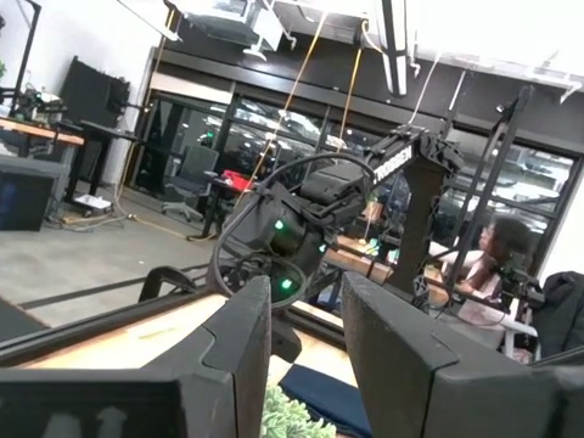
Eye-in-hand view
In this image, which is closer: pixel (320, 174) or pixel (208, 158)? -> I'd say pixel (320, 174).
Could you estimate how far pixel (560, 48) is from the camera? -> About 3.80 m from the camera.
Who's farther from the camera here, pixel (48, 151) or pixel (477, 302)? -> Pixel (48, 151) is farther.
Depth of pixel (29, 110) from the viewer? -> Maybe 3.14 m.
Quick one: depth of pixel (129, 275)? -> Close to 2.80 m.
